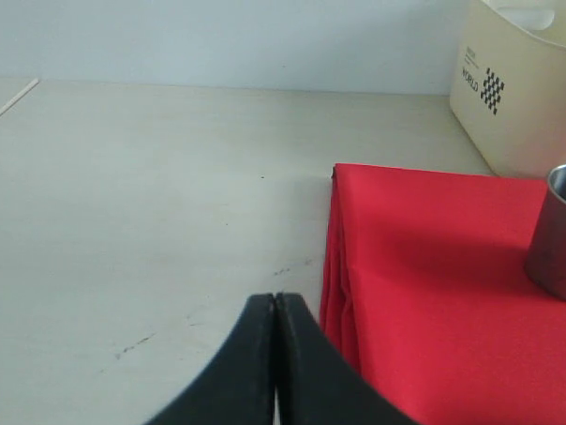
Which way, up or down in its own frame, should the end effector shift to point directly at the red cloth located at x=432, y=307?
Move the gripper down.
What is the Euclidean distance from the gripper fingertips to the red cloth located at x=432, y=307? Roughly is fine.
The gap is 23cm.
